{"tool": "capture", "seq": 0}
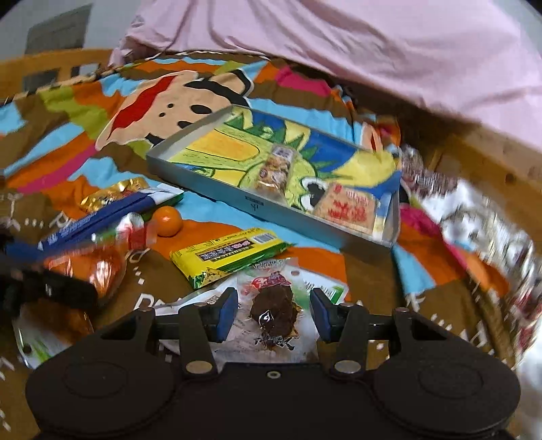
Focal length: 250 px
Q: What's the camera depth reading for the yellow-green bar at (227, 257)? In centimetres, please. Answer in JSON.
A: {"value_cm": 21.1}
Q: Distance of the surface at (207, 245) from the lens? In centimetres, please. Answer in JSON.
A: {"value_cm": 22.3}
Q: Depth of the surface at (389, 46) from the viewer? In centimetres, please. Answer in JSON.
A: {"value_cm": 44.8}
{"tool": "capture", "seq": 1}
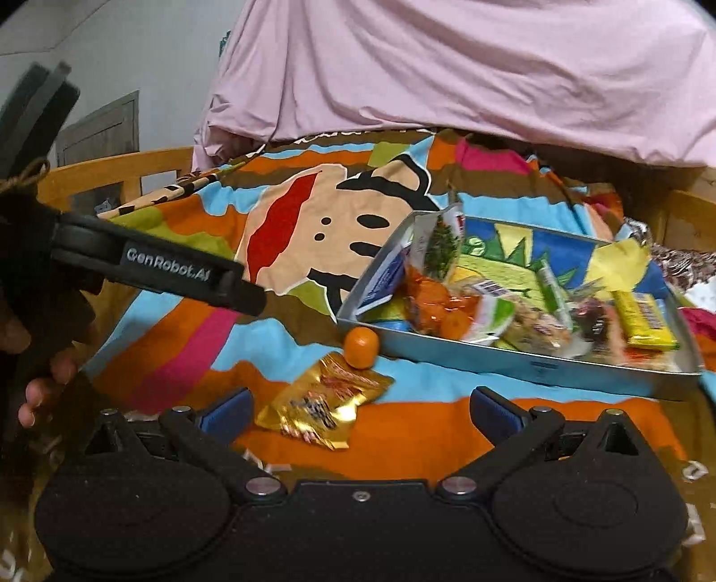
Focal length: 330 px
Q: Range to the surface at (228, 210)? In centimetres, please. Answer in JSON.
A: {"value_cm": 47.5}
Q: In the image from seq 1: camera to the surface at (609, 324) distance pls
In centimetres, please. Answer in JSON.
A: {"value_cm": 25.2}
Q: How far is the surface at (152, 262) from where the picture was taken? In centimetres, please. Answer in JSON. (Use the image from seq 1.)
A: {"value_cm": 10.7}
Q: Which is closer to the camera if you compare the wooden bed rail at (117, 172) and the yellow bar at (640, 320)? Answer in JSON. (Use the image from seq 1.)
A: {"value": "yellow bar"}
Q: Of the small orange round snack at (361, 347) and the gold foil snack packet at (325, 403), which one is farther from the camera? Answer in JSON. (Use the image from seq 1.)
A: {"value": "small orange round snack"}
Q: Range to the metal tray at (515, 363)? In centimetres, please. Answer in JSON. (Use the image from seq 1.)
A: {"value_cm": 24.3}
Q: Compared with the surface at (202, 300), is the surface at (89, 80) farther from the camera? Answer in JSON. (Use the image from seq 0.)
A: {"value": true}
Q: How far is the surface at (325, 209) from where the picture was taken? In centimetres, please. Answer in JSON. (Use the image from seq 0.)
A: {"value_cm": 30.3}
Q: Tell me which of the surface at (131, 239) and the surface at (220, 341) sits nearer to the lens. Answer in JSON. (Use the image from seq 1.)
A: {"value": "surface at (131, 239)"}
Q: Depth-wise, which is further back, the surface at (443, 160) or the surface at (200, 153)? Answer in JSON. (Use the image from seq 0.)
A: {"value": "surface at (443, 160)"}
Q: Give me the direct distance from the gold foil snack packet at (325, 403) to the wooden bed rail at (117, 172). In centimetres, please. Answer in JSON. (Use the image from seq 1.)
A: {"value_cm": 62.4}
